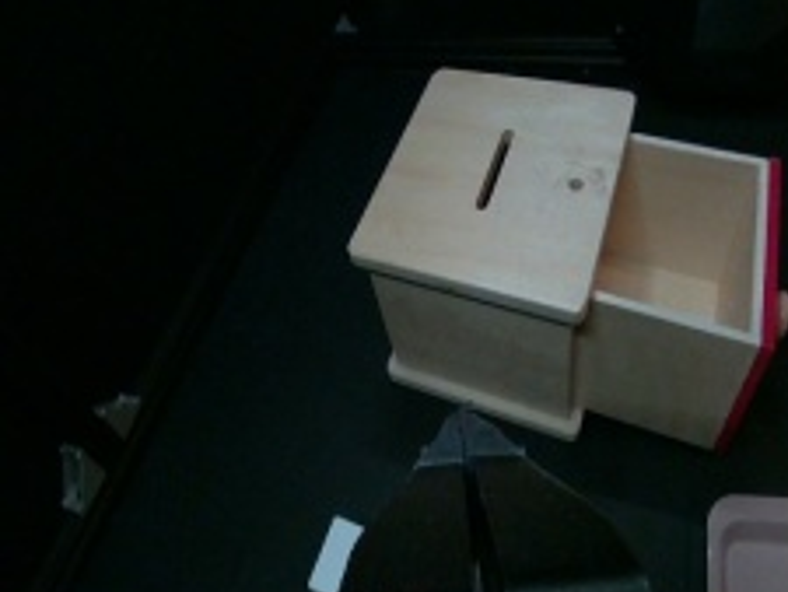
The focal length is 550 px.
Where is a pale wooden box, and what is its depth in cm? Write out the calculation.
Pixel: (537, 260)
Edge pixels: (375, 191), (777, 325)
Span in the image = √((777 − 375)² + (325 − 191)²) = 424 px
Actual span ≈ 24.4 cm
Depth = focal length × actual span / span in the image = 550 × 24.4 / 424 = 31.7 cm
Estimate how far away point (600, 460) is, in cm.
37.6
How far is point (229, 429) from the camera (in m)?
0.447
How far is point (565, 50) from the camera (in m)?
0.574
